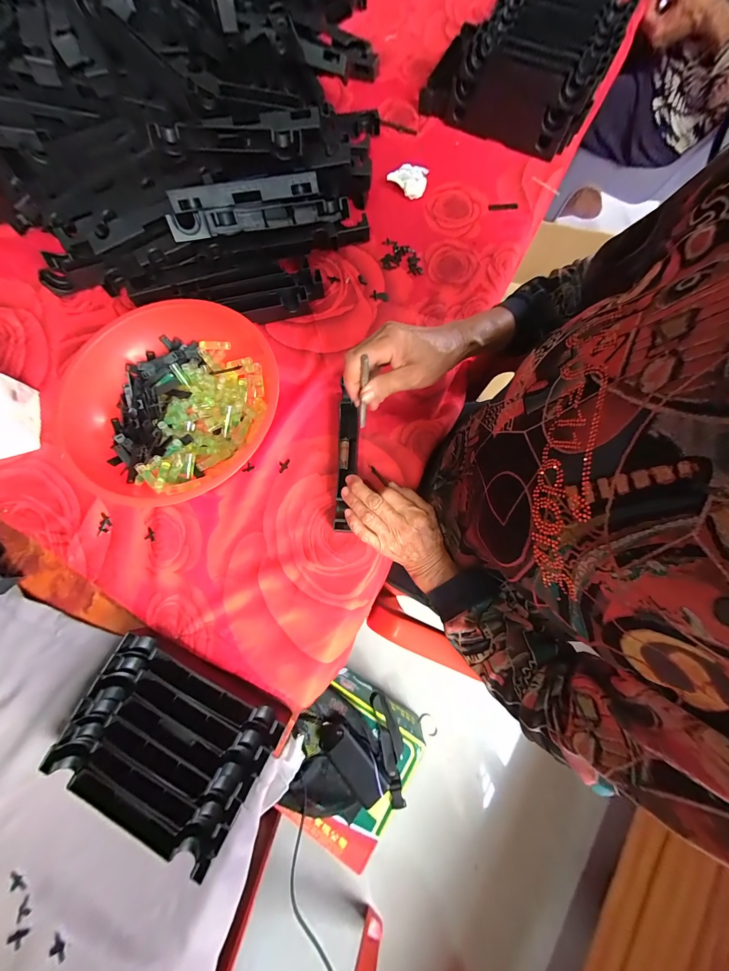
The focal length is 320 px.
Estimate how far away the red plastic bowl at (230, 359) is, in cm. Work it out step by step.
Edge pixels: (57, 402), (278, 402)
Real size ≈ 27.2 cm
Size in the image = 278 - 57 = 221 px
Depth = focal length × real size / size in the image = 320 × 27.2 / 221 = 39.4 cm
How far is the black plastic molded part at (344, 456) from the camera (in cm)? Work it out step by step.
Edge pixels: (342, 381), (334, 530)
Real size ≈ 18.5 cm
Size in the image = √((342 - 334)² + (530 - 381)²) = 149 px
Depth = focal length × real size / size in the image = 320 × 18.5 / 149 = 39.7 cm
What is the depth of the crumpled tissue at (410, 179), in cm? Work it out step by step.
Edge pixels: (386, 180), (427, 180)
Real size ≈ 6.5 cm
Size in the image = 427 - 386 = 41 px
Depth = focal length × real size / size in the image = 320 × 6.5 / 41 = 50.7 cm
